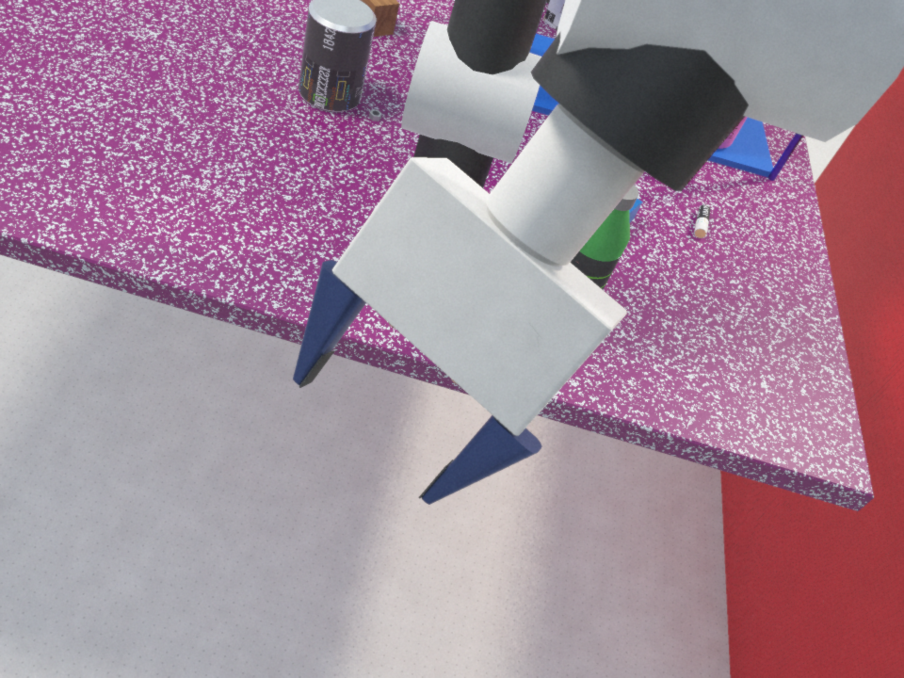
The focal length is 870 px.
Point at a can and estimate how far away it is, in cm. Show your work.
Location: (336, 54)
Endpoints: (303, 50), (368, 59)
Span in the image = sqrt((368 - 303)^2 + (59 - 50)^2) = 66 px
Physical span ≈ 7.1 cm
Distance = focal length * physical span / span in the image = 870 * 7.1 / 66 = 93.6 cm
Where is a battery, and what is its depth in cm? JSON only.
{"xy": [702, 221], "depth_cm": 101.8}
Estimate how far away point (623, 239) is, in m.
0.788
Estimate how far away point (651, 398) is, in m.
0.832
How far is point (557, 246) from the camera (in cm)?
32.3
